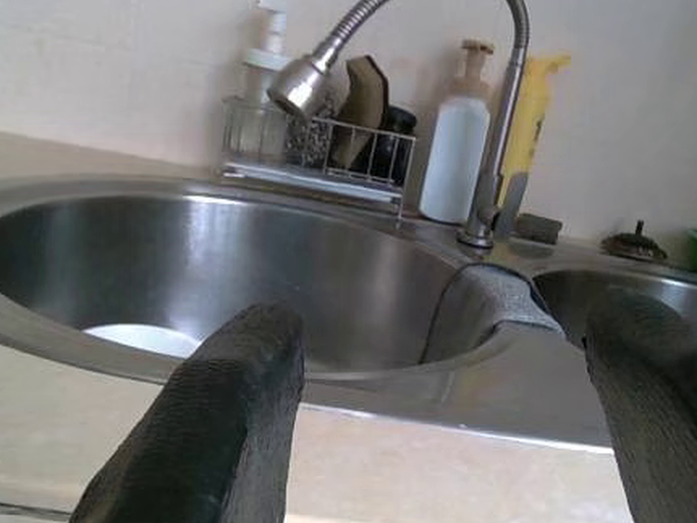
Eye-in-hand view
Depth reading at the yellow bottle at pixel (537, 128)? Approx. 705 millimeters
The grey cloth at pixel (495, 306) and the surface at (288, 15): which of them is farther from the lens? The surface at (288, 15)
For this image, determine the depth of the surface at (249, 216). Approx. 667 millimeters
What's the camera depth reading for the surface at (269, 357)? Approx. 78 millimeters
is the surface at (419, 99) closer than 400 millimeters to the camera
True or false? False
The surface at (94, 293) nearer to the lens than the surface at (330, 182)? True or false? True
